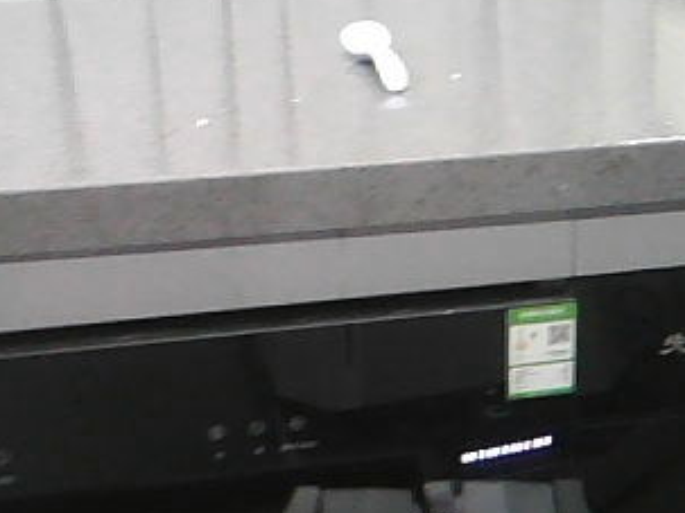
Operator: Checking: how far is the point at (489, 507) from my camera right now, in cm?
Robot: 10.5 cm
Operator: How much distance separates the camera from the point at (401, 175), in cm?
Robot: 65.6 cm
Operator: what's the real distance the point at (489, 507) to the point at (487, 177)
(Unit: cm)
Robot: 56.5 cm
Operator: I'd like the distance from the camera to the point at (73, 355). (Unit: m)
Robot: 0.680 m
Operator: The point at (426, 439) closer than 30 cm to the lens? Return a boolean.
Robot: false
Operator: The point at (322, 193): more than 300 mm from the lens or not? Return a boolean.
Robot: true
